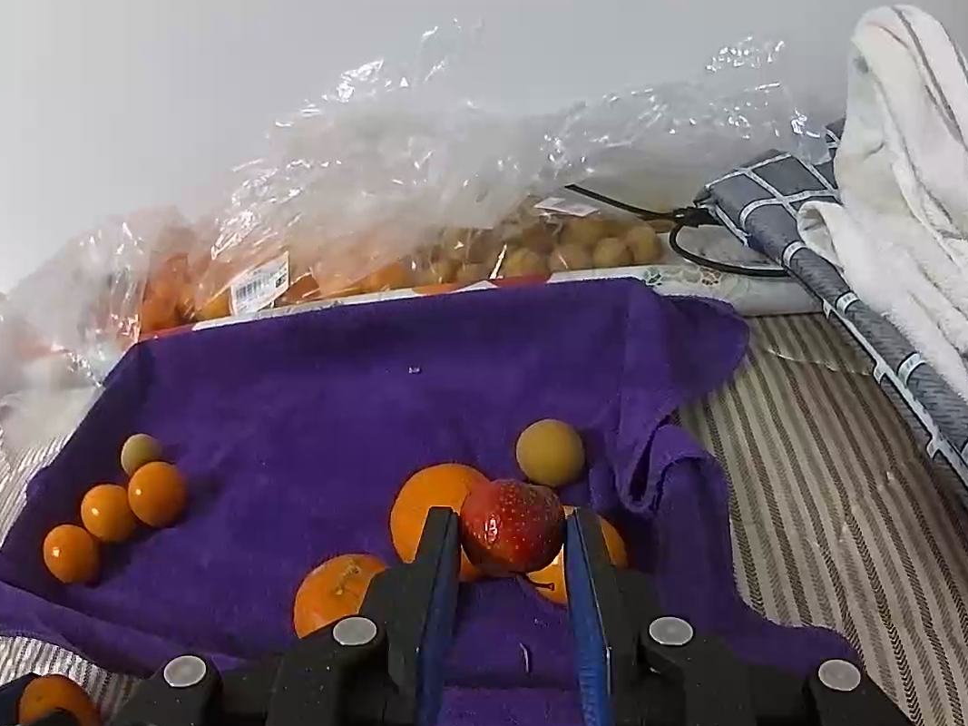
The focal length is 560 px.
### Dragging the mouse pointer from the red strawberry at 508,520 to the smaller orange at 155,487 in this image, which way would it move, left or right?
Left.

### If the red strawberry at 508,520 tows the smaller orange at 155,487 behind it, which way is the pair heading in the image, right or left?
Right.

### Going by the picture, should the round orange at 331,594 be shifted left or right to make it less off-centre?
Right.

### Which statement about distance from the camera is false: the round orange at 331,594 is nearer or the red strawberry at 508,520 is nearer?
The round orange is nearer.

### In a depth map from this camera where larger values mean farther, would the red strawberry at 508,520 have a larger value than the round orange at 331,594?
No.

